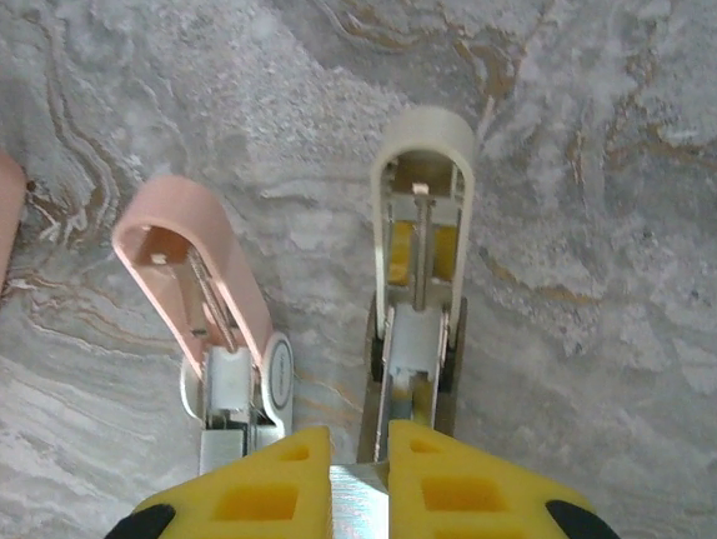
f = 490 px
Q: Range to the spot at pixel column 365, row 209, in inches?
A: 6.8
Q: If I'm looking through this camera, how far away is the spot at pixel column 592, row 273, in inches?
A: 6.1
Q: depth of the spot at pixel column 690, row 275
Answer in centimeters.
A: 15.1
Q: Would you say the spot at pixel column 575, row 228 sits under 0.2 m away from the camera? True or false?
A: True.
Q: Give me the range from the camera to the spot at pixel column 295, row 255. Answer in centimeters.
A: 17.1
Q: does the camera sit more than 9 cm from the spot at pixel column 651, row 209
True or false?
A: True.
